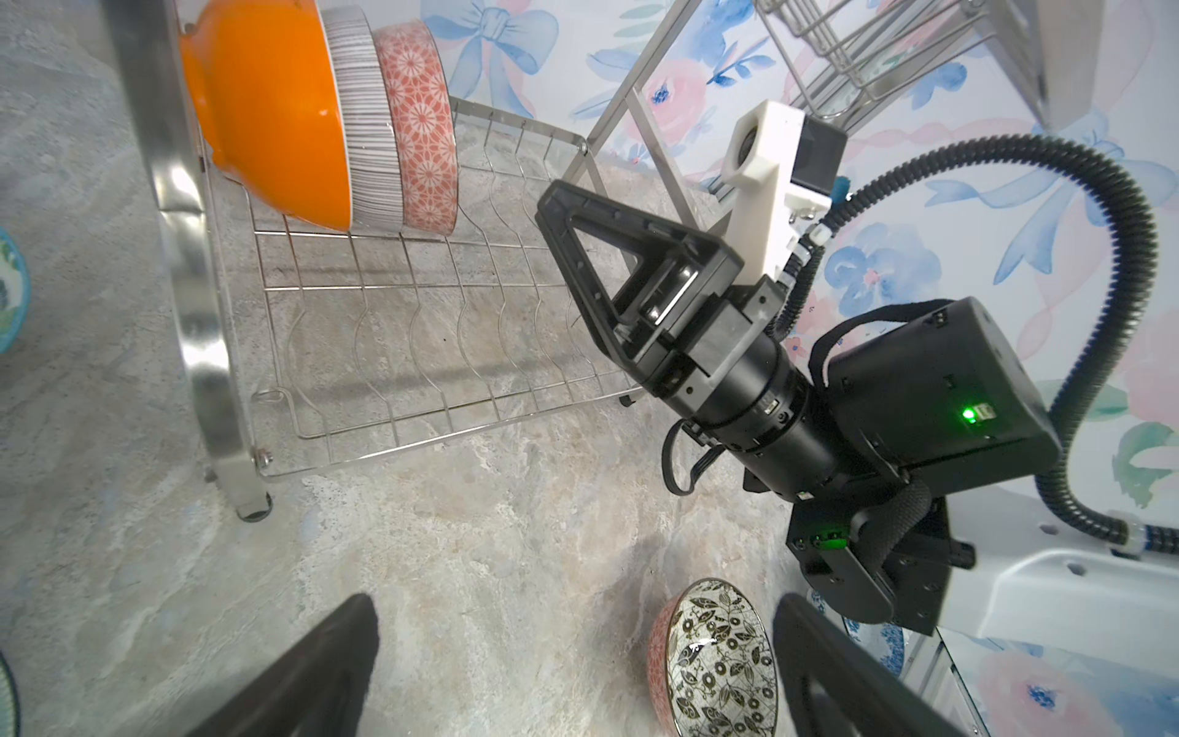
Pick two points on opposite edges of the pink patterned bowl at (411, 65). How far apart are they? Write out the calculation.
Physical size ≈ 3.2 cm
Edges: (395, 133), (452, 123)
Size in the image = sqrt((452 - 395)^2 + (133 - 123)^2) = 58 px
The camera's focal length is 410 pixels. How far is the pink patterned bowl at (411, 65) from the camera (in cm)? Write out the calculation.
Distance from the camera = focal length * physical size / size in the image = 410 * 3.2 / 58 = 22.6 cm
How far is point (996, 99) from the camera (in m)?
0.515
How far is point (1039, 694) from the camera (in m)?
0.535
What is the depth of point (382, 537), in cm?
26.4
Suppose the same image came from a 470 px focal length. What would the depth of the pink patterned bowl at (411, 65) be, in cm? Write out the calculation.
Distance from the camera = focal length * physical size / size in the image = 470 * 3.2 / 58 = 25.9 cm
